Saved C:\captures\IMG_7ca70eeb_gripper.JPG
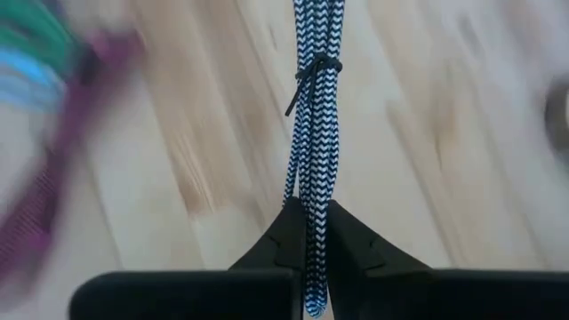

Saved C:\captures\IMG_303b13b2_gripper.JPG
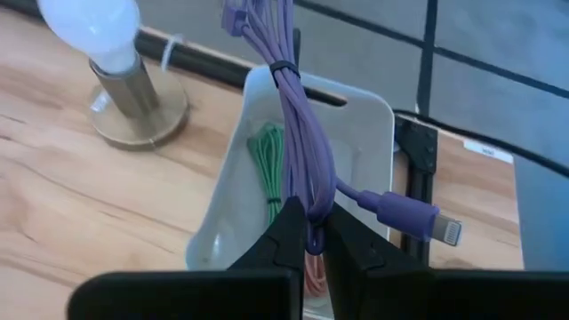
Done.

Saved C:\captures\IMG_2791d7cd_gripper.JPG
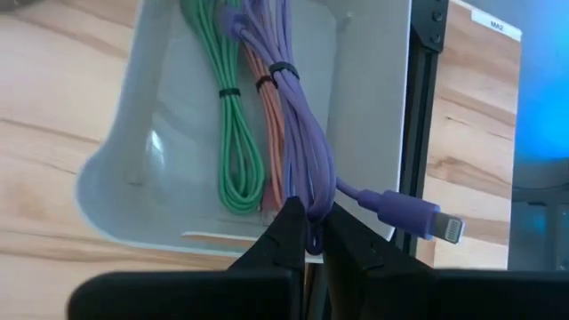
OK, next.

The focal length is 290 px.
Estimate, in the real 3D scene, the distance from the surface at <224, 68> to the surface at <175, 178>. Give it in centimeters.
Straight line: 8.0 cm.
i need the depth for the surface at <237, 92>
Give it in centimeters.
19.4 cm, roughly.
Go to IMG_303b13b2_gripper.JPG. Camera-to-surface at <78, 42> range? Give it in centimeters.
About 19.6 cm from the camera.
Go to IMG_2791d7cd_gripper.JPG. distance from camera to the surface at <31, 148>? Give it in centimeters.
It's 17.0 cm away.
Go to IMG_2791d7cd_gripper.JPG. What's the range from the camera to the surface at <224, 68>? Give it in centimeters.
The surface at <224, 68> sits about 19.4 cm away.
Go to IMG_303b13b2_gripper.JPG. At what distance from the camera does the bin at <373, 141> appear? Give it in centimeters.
That's 28.8 cm.
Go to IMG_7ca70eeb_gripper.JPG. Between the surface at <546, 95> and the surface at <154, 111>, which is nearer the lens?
Looks like the surface at <154, 111>.
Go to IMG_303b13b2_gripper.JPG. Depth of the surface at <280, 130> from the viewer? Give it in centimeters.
The surface at <280, 130> sits about 30.8 cm away.
